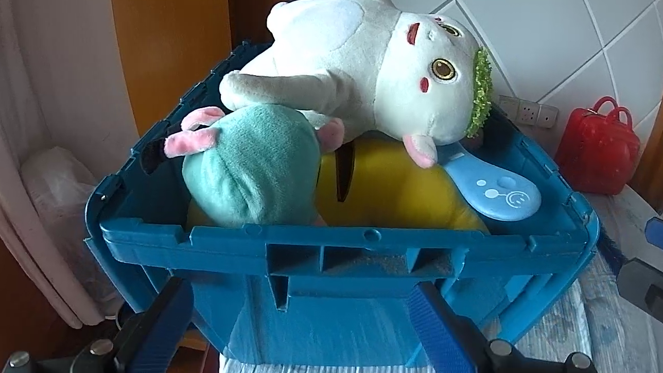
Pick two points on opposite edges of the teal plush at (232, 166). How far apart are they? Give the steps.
True size ~ 10.4 cm
Endpoints: (182, 168), (319, 163)
Size in pixels = sqrt((319 - 182)**2 + (168 - 163)**2) = 137 px
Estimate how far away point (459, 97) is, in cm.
21.9
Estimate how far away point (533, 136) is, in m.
0.822
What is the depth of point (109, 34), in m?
0.771
